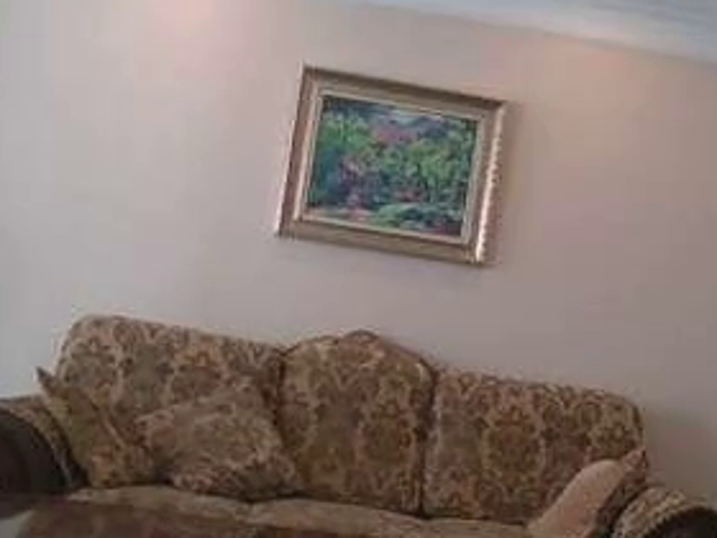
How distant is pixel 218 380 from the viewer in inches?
134.04

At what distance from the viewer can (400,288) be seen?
12.340 feet

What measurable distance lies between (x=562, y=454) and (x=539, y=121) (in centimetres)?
128.2

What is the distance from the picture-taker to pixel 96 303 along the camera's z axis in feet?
12.288

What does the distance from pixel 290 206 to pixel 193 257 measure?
0.404 m

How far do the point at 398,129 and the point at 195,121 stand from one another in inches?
29.45

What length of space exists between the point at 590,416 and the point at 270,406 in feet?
3.628

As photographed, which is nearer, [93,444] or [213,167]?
[93,444]

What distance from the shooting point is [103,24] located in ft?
12.601

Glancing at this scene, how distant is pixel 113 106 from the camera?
3.815 metres

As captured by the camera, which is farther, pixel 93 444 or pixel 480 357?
pixel 480 357

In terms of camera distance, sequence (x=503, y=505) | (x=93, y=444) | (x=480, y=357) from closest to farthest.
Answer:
(x=93, y=444)
(x=503, y=505)
(x=480, y=357)

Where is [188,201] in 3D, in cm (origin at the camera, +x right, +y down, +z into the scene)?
(-62.0, -24.4, 378.5)

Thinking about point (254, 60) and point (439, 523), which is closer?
point (439, 523)

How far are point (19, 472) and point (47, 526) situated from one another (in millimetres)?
768

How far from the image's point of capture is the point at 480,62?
3.843m

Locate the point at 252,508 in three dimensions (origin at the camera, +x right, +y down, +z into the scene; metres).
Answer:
(-0.313, 0.714, 2.975)

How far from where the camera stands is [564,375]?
3.727 metres

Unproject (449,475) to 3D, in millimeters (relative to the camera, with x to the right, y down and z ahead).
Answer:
(310, 703, 3361)

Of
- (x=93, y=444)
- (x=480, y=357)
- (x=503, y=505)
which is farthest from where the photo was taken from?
(x=480, y=357)

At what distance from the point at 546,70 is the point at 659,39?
46.3 centimetres

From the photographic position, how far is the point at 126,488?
295.7 cm

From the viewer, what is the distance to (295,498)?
3.283 meters
